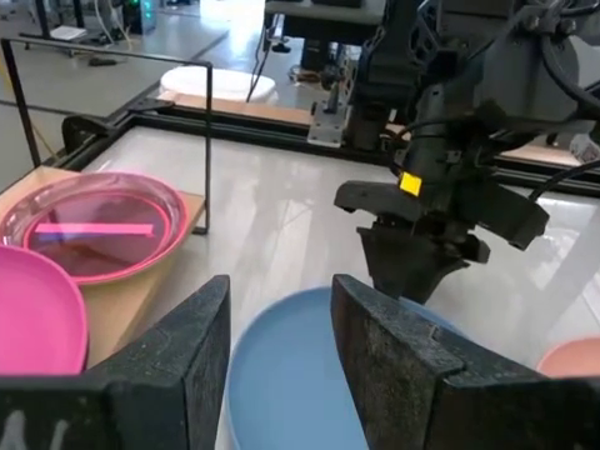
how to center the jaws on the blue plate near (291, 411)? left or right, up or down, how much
Approximately 0.021 m right and 0.161 m down.

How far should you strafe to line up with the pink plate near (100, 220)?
0.143 m left, approximately.

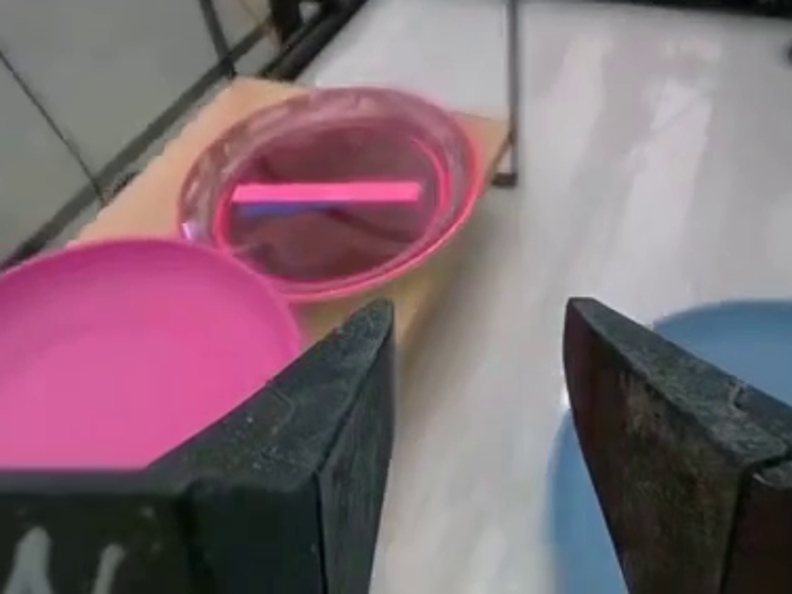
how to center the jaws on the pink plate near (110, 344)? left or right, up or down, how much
Approximately 0.142 m left and 0.091 m down.

